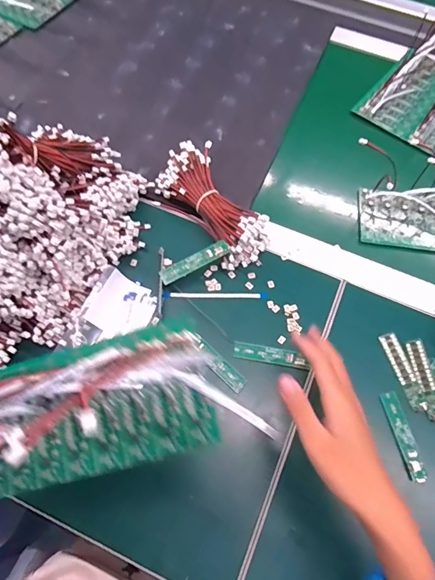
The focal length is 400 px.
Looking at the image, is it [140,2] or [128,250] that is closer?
[128,250]

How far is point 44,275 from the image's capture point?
0.41 meters

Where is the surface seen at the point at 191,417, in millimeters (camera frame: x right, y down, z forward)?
(-18, 86, 271)

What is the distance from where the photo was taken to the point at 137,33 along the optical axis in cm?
64.4

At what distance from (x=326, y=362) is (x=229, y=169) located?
29.7cm

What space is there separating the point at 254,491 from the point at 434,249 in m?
0.36

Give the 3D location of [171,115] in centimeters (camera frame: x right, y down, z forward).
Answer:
(-6.6, -25.2, 58.0)

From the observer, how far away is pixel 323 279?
0.48m

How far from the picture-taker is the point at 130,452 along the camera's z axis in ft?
0.90

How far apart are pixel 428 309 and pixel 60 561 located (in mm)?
524

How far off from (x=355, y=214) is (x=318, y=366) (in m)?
0.26

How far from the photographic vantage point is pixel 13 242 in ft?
1.23

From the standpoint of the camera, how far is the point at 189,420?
271 mm

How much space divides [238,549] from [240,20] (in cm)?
74.8

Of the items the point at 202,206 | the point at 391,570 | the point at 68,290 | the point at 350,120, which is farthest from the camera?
the point at 350,120

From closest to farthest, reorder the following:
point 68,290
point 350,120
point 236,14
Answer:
1. point 68,290
2. point 350,120
3. point 236,14

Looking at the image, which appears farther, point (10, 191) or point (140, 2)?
point (140, 2)

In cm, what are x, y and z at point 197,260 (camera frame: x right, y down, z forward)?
(-2.3, -3.3, 45.6)

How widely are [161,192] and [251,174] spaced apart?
0.12 metres

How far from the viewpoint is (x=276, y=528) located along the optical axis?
14.47 inches

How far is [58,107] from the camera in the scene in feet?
1.89

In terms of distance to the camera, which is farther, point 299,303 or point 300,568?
point 299,303

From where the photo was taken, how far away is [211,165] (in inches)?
20.53
